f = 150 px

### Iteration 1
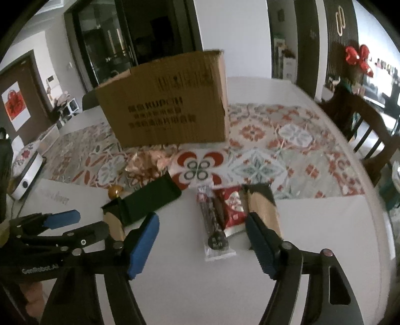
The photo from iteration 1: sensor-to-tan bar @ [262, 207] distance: 162 millimeters
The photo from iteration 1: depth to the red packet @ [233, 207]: 163 millimeters

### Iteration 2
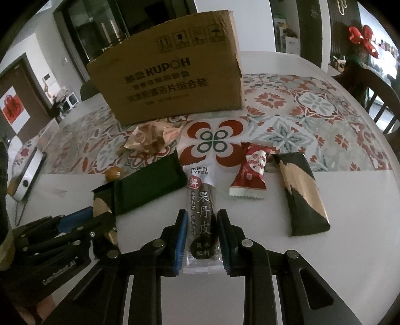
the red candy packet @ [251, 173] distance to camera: 128 millimeters
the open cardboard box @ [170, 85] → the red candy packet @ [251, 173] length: 163 millimeters
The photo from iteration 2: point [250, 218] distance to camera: 124 millimeters
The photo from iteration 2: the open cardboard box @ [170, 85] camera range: 189 millimeters
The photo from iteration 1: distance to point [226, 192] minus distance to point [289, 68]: -2137 millimeters
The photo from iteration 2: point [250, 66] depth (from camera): 335 millimeters
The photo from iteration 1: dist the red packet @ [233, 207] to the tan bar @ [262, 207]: 35 millimeters
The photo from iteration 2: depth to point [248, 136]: 180 millimeters
